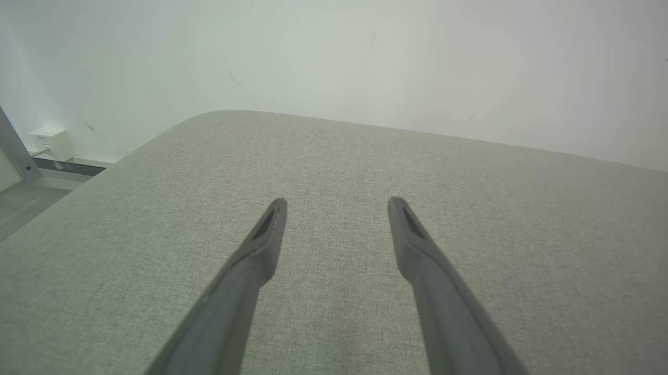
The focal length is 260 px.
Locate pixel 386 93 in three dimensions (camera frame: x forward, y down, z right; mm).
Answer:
(604, -253, 124)

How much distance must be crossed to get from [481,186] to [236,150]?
12.43 inches

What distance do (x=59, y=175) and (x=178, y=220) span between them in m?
0.93

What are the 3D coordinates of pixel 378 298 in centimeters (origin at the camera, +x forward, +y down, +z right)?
(18.8, 7.6, 3.3)

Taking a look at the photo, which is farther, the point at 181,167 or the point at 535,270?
the point at 181,167

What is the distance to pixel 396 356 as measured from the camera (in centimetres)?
16.3

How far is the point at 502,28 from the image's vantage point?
20.09 inches

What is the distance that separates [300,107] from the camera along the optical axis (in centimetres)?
63.7

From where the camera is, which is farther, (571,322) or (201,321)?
(571,322)

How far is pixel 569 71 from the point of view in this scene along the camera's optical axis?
1.768ft

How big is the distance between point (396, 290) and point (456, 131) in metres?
0.57

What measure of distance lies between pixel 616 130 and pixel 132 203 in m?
0.99

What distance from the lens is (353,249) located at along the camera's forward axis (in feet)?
0.71

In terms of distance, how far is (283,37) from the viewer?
0.55 metres

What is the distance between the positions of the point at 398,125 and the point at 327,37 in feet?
0.87

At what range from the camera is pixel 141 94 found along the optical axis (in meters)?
0.65

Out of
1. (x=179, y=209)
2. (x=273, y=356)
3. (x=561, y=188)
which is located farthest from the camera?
(x=561, y=188)

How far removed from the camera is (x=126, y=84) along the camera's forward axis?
63.2 cm

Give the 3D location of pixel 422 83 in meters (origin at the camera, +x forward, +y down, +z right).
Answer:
(0.584, -0.271, 0.205)

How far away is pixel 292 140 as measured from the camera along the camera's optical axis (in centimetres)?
36.9

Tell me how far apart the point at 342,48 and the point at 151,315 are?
0.59 m

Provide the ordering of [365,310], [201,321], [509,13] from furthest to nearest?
1. [509,13]
2. [365,310]
3. [201,321]

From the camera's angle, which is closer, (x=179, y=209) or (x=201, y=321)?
(x=201, y=321)
